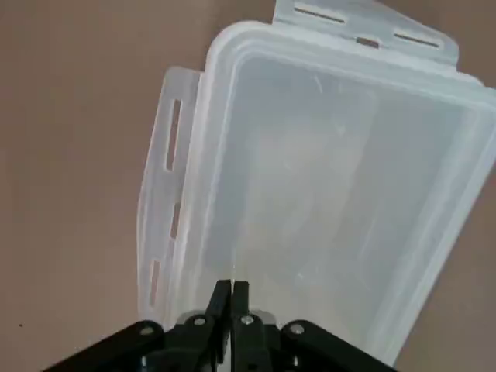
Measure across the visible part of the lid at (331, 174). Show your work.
Physical size: about 31.0 cm
Endpoints: (151, 144), (476, 199)
Size in the image = sqrt((476 - 151)^2 + (199 - 144)^2) = 330 px
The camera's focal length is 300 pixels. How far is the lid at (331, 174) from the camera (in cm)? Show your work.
Distance = focal length * physical size / size in the image = 300 * 31.0 / 330 = 28.2 cm
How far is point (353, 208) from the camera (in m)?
0.289
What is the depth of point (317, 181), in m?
0.278
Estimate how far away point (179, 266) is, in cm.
25.2
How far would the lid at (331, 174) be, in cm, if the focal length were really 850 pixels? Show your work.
Distance = focal length * physical size / size in the image = 850 * 31.0 / 330 = 79.8 cm
